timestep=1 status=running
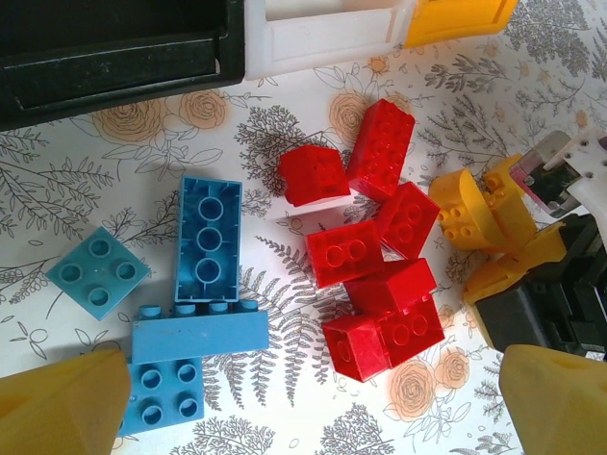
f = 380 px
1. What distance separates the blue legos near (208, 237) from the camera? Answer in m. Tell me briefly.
I'd say 0.199 m.
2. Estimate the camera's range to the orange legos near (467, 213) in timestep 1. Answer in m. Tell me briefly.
Estimated at 0.262 m.
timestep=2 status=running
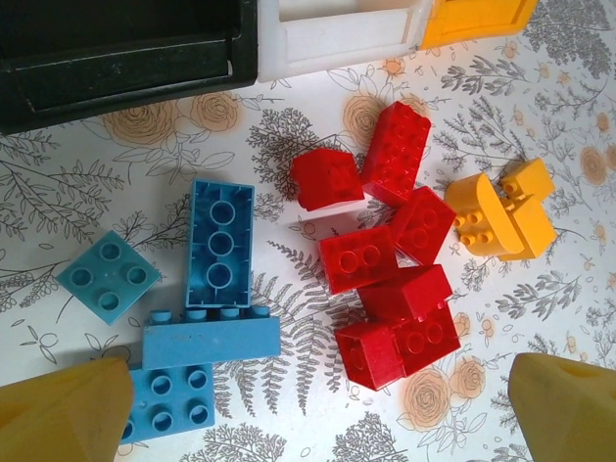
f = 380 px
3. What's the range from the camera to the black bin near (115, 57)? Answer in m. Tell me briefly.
That's 0.165 m.
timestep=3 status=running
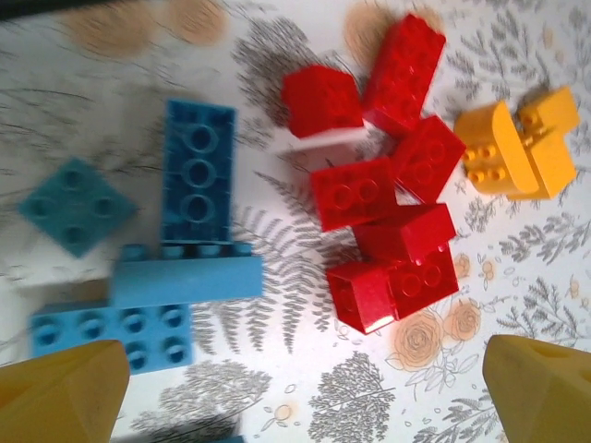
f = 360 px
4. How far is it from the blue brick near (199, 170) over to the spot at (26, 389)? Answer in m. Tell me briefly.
Close to 0.112 m.
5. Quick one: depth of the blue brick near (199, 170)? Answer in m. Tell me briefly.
I'd estimate 0.166 m.
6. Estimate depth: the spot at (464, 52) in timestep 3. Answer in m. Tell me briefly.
Roughly 0.247 m.
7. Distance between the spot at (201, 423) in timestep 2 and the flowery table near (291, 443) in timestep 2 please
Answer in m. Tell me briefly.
0.065 m
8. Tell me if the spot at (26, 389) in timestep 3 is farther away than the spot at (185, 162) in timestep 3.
no
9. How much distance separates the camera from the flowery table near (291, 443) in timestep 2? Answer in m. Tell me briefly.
Estimated at 0.216 m.
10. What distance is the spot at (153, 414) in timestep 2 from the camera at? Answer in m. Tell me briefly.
That's 0.173 m.
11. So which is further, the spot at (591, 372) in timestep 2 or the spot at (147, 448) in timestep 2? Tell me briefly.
It would be the spot at (147, 448) in timestep 2.
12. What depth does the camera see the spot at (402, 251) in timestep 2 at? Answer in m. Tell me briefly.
Approximately 0.240 m.
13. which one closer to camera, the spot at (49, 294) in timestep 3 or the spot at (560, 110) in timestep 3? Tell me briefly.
The spot at (49, 294) in timestep 3 sits closer.
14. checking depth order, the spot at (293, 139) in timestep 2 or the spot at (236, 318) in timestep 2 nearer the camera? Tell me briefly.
The spot at (236, 318) in timestep 2, it seems.
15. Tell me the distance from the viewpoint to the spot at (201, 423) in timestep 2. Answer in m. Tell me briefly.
The spot at (201, 423) in timestep 2 sits about 0.177 m away.
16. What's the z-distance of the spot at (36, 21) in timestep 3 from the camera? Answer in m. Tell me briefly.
The camera is 0.158 m from the spot at (36, 21) in timestep 3.
